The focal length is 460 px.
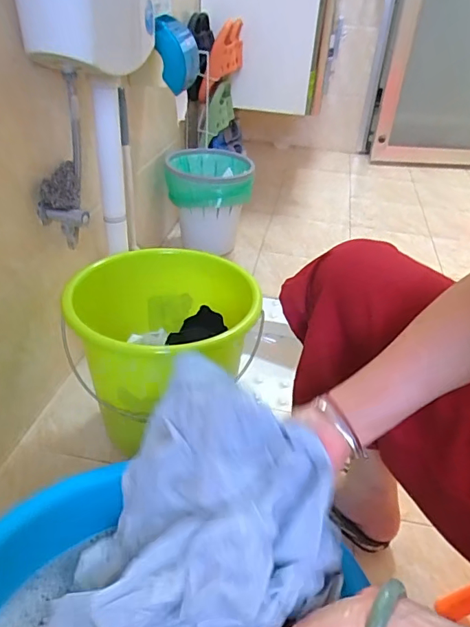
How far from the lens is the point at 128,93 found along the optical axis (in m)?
1.143

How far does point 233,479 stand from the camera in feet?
1.143

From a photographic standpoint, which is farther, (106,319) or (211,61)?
(211,61)

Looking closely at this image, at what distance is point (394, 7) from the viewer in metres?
2.083

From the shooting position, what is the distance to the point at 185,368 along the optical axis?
0.436 metres

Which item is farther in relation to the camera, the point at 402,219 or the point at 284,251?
the point at 402,219

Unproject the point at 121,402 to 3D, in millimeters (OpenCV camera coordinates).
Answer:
(-176, 139, 723)

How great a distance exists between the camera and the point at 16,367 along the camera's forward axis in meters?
0.838

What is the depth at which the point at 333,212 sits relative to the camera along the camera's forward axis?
187.6 cm

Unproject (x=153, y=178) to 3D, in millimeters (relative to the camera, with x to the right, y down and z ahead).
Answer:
(-238, -394, 1370)

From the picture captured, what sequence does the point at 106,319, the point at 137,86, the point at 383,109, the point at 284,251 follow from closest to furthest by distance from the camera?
the point at 106,319 < the point at 137,86 < the point at 284,251 < the point at 383,109

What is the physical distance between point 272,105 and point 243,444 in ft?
5.883

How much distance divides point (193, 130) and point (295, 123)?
28.82 inches

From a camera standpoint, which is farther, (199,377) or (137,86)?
(137,86)

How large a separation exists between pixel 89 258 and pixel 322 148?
1.775 meters

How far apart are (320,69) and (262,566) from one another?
1.947 metres

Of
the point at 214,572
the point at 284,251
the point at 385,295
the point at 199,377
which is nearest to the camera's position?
the point at 214,572

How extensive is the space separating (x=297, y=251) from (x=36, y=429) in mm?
1029

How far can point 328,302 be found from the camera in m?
0.536

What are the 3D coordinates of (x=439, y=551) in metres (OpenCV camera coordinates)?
(0.327, 0.381, 0.723)

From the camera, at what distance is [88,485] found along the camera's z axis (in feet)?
1.996

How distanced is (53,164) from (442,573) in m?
0.935

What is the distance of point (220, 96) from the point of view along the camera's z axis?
1527 millimetres
